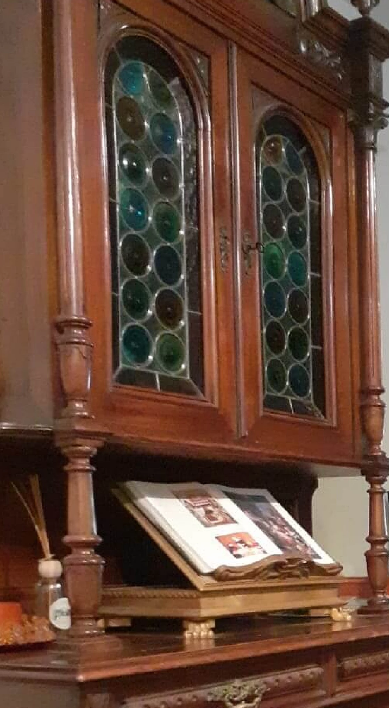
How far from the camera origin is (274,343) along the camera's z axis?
1.87 meters

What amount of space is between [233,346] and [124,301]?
25 cm

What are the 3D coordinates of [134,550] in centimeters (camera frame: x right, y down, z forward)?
(-11, 35, 184)

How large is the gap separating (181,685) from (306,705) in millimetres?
300

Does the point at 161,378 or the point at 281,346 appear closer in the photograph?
the point at 161,378

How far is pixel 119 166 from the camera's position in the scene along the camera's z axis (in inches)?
61.6

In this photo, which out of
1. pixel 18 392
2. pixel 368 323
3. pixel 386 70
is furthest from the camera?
pixel 386 70

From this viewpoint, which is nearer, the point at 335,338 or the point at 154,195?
the point at 154,195

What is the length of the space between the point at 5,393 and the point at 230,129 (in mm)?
651

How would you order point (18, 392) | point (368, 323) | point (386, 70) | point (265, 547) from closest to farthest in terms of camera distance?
1. point (18, 392)
2. point (265, 547)
3. point (368, 323)
4. point (386, 70)

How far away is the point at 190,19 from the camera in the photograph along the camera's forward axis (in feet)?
5.62

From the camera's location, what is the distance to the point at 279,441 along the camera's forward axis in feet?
5.91

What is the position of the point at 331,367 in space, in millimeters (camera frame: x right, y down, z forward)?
(261, 25, 1975)

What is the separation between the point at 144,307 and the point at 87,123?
0.29 meters

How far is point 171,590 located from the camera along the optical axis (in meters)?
1.57

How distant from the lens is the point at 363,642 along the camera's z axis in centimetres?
171

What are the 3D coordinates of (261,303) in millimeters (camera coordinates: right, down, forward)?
(117, -88, 1815)

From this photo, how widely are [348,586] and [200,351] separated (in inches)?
36.3

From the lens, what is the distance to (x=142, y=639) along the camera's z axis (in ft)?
4.86

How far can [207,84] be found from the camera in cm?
173

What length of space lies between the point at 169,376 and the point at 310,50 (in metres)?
0.78

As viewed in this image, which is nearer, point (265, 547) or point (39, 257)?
point (39, 257)

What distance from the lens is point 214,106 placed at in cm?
174
